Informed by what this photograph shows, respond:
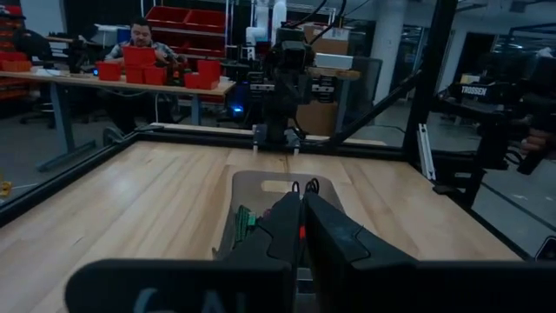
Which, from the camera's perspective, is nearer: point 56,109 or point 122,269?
point 122,269

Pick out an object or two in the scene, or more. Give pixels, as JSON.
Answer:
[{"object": "person", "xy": [140, 43]}]

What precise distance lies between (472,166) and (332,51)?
207.2 cm

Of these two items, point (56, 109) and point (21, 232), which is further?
point (56, 109)

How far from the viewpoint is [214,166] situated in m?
0.621

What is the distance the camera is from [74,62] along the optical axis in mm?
2704

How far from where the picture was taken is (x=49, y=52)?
10.009ft

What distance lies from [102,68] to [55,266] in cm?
236.5

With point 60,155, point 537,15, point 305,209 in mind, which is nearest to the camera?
point 305,209

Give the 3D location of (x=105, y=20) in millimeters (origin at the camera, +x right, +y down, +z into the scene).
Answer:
(-2796, -2227, 4460)

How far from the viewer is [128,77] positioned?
86.01 inches

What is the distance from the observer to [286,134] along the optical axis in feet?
2.520

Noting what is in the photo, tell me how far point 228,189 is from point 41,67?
10.894 ft

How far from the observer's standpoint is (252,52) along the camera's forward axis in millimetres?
2449

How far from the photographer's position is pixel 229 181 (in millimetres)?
562

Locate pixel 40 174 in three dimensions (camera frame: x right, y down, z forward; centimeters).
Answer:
(-204.9, 12.8, 237.9)

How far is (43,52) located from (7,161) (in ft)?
4.239

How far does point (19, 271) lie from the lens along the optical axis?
12.10 inches
